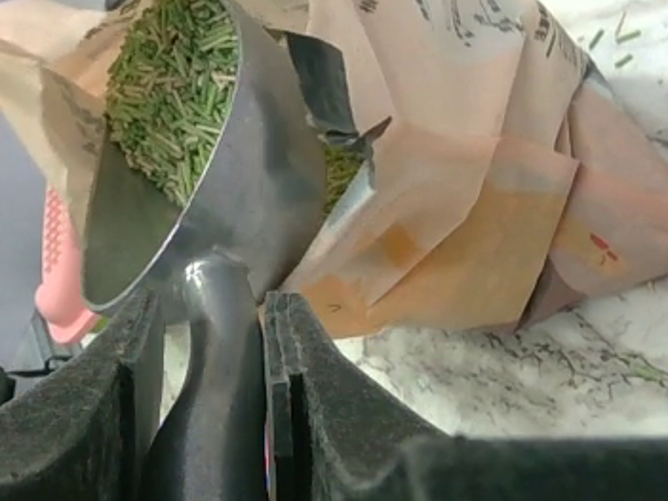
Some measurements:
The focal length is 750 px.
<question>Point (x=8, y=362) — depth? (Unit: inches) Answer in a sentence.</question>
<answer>In camera coordinates, point (x=8, y=362) has a depth of 35.9 inches.</answer>
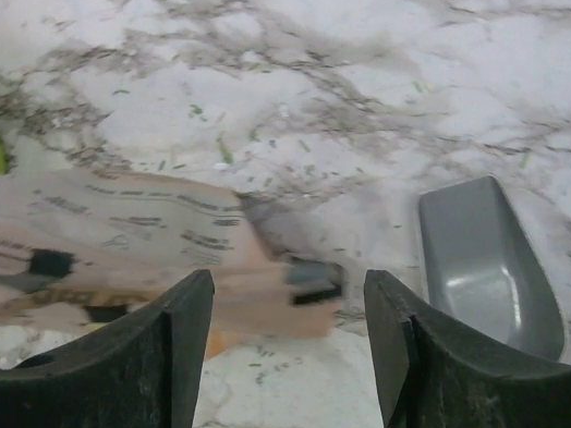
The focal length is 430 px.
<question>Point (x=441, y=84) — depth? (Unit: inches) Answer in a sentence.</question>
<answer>In camera coordinates, point (x=441, y=84) has a depth of 12.1 inches.</answer>
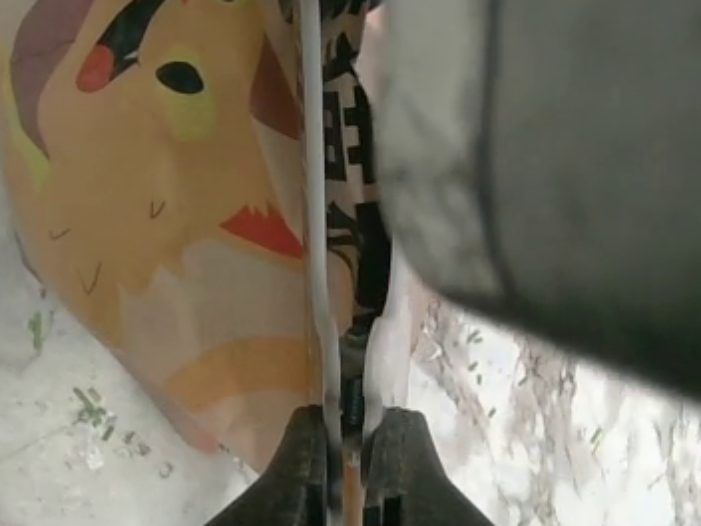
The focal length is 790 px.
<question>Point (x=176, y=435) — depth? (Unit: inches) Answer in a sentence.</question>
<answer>In camera coordinates, point (x=176, y=435) has a depth of 11.8 inches.</answer>
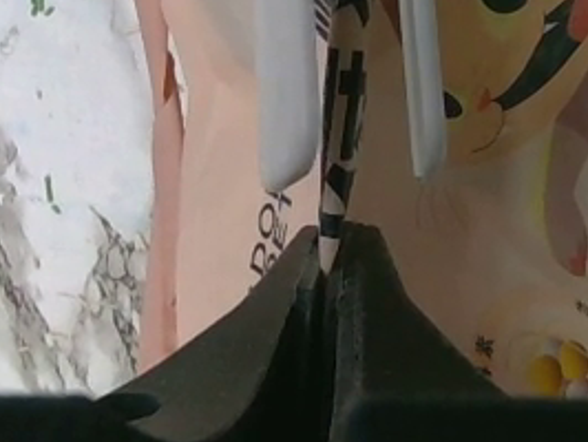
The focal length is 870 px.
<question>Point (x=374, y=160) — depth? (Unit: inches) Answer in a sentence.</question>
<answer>In camera coordinates, point (x=374, y=160) has a depth of 5.4 inches.</answer>
